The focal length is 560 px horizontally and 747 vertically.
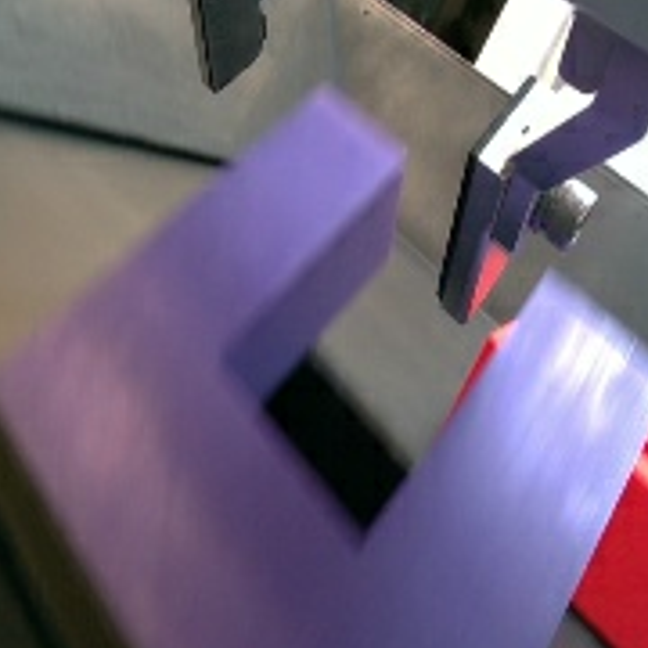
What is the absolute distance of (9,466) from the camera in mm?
92

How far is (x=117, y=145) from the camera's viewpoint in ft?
1.067

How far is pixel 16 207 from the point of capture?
0.219 meters

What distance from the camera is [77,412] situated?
10.8 centimetres

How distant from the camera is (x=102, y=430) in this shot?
0.107 m

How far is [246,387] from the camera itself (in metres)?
0.129

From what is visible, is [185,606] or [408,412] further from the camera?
[408,412]

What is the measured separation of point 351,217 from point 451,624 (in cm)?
7.0

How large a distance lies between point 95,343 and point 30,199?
144 millimetres

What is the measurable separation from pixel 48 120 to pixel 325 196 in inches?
8.51

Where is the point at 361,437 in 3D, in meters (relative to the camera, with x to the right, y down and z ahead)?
(0.009, 0.021, 0.144)

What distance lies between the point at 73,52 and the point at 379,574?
11.34 inches

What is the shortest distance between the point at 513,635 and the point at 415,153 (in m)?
0.513

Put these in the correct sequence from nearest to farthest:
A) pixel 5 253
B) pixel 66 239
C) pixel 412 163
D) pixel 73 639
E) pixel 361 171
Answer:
pixel 73 639
pixel 361 171
pixel 5 253
pixel 66 239
pixel 412 163

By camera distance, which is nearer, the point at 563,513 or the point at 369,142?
the point at 563,513

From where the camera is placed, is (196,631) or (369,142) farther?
(369,142)

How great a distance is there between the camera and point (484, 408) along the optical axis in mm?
111

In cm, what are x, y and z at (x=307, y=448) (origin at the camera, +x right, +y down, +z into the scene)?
(-0.4, 2.5, 15.2)

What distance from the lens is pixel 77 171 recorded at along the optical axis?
27.1 centimetres

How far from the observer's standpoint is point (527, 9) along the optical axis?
23.58 inches

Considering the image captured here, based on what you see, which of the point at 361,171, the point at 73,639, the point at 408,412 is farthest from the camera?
the point at 408,412

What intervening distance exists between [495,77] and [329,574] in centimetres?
58.8

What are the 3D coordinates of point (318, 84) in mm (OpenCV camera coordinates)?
(-6, -182, 557)
